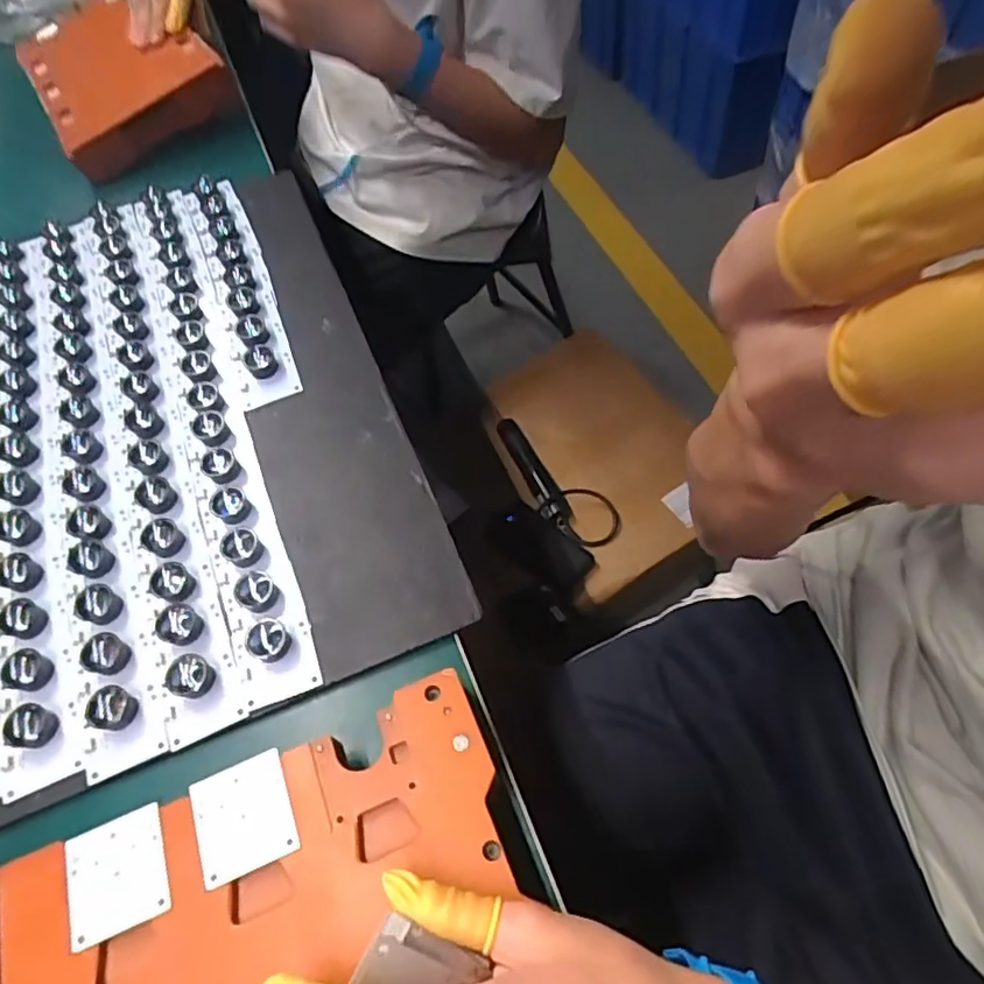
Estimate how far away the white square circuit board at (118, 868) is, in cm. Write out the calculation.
Endpoints: (155, 803), (72, 951)
Actual size ≈ 7.8 cm
Apparent size = √((155 − 72)² + (951 − 803)²) = 170 px
Focal length ≈ 670 px
Depth = focal length × actual size ÷ apparent size = 670 × 7.8 ÷ 170 = 30.7 cm
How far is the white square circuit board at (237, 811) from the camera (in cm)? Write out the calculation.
Endpoints: (226, 768), (252, 872)
Actual size ≈ 5.0 cm
Apparent size = √((252 − 226)² + (872 − 768)²) = 107 px
Depth = focal length × actual size ÷ apparent size = 670 × 5.0 ÷ 107 = 31.3 cm
